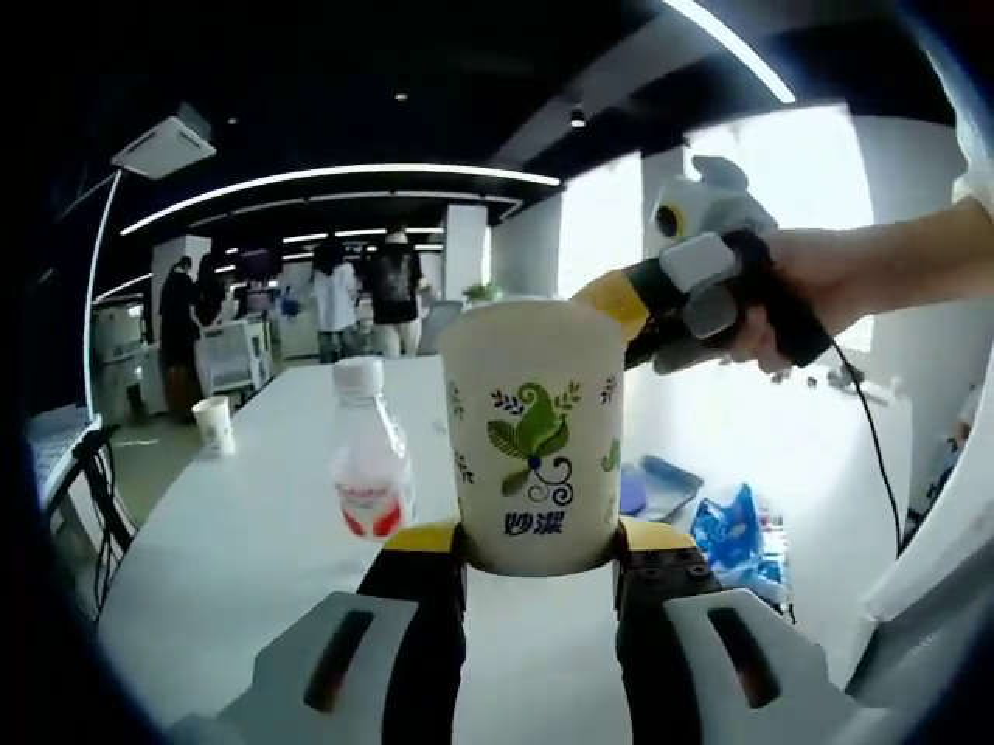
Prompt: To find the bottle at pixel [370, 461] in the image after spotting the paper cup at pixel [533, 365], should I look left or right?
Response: left

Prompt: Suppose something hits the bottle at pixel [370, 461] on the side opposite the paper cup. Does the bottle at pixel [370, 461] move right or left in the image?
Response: right

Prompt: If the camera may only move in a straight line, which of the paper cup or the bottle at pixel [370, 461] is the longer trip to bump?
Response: the bottle

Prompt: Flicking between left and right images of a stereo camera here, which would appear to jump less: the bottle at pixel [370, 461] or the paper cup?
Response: the bottle

